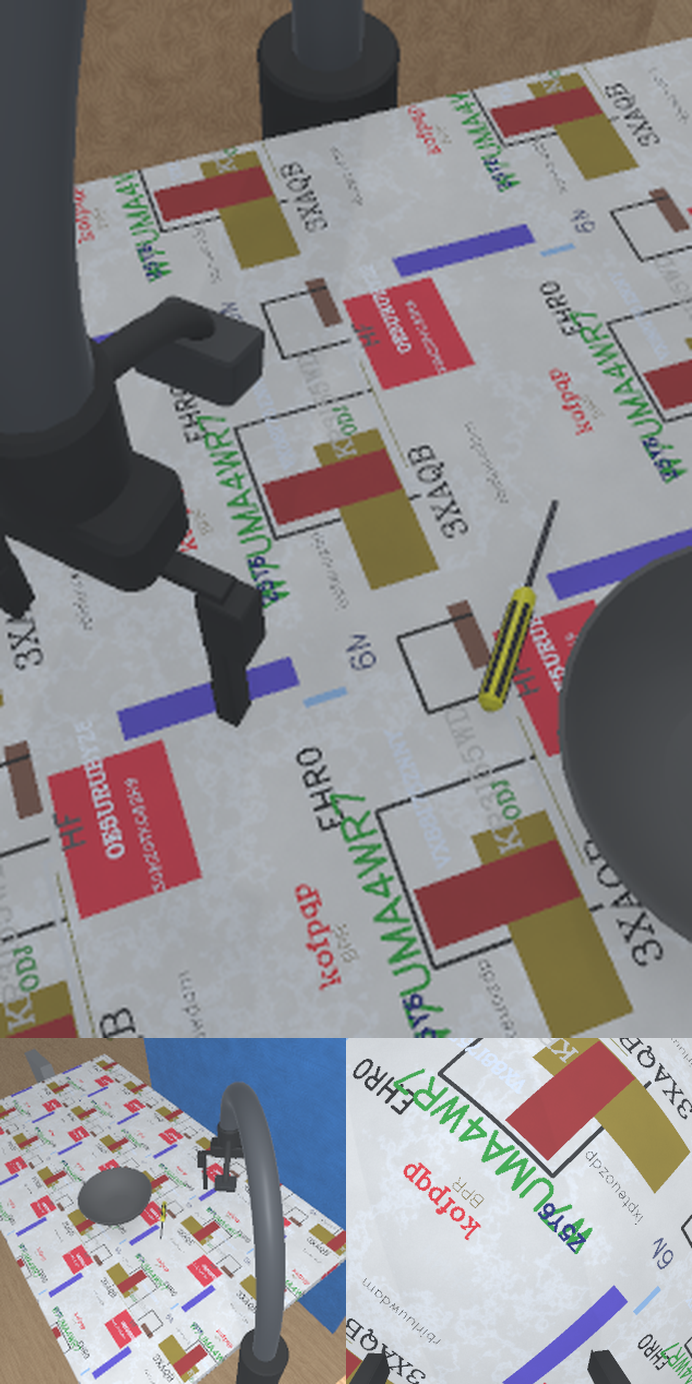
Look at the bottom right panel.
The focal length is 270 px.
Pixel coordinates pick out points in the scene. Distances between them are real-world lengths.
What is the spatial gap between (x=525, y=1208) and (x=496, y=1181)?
18 millimetres

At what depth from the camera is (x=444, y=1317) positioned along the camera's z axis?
12.2cm

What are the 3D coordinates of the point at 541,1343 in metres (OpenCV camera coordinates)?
(0.013, 0.070, 0.130)

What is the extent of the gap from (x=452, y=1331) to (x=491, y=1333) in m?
0.020

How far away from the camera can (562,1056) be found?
4.52 inches

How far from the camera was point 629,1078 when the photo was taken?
4.71 inches

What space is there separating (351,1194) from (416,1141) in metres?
0.040

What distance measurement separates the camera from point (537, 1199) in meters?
0.121

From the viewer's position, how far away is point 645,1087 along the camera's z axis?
0.121m

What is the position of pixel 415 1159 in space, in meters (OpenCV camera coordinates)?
(-0.045, -0.024, 0.112)

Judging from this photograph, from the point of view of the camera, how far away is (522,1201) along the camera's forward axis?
0.394 ft

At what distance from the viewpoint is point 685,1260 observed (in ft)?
0.444

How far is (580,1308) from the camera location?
130 millimetres

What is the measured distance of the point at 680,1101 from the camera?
0.408ft

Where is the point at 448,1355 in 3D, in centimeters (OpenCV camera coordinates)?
(-3.8, 7.7, 12.4)
